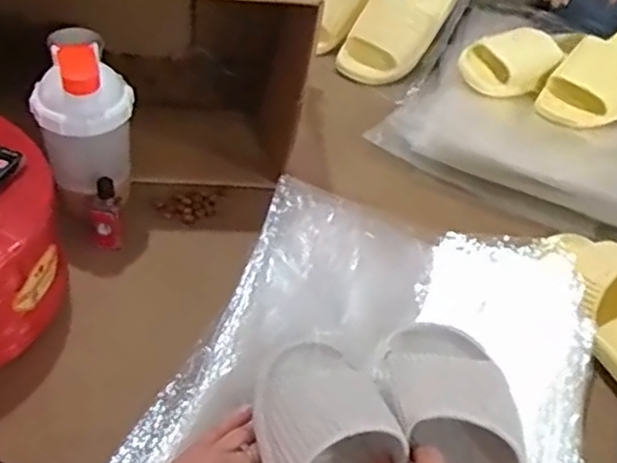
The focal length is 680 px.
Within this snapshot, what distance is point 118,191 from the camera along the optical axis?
0.720 m

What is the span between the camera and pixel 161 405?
1.990ft

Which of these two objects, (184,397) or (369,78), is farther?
(369,78)

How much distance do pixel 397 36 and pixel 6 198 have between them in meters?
0.683

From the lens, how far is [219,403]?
58.9 centimetres

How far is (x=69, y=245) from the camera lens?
74.2 centimetres

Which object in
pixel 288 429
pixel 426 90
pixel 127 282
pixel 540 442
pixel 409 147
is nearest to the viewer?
pixel 288 429

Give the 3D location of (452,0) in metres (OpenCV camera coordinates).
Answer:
(0.223, -0.361, 1.109)

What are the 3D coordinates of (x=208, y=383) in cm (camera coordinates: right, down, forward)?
(-9.0, 13.7, 60.8)

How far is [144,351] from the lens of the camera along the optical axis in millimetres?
669

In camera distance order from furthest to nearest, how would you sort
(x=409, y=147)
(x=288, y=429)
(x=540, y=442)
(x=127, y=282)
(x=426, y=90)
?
(x=426, y=90), (x=409, y=147), (x=127, y=282), (x=540, y=442), (x=288, y=429)

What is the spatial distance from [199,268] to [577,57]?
0.637m

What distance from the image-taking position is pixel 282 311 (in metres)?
0.655

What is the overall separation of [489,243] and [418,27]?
48.0 cm

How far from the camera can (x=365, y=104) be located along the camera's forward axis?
0.980m

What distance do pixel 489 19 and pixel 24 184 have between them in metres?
0.843

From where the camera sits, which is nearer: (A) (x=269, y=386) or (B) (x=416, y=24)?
(A) (x=269, y=386)

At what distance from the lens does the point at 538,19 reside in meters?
1.193

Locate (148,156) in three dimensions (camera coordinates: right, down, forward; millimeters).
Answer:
(-194, -90, 816)

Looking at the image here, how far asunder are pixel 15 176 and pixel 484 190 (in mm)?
567

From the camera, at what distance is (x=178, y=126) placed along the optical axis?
0.860 metres

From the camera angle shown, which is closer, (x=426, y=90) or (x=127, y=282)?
(x=127, y=282)

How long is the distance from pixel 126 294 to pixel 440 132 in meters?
0.465
